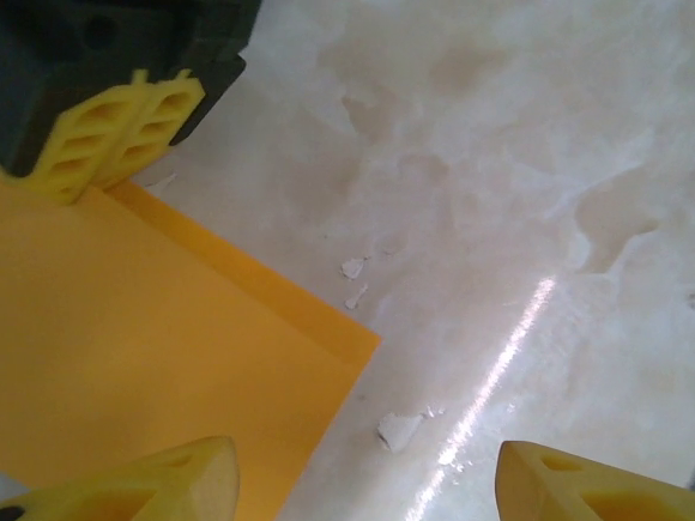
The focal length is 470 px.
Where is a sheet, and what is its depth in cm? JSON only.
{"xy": [120, 371], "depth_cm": 13.6}
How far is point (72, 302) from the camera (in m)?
0.14
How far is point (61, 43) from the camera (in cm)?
8.2
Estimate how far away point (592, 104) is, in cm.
17.6
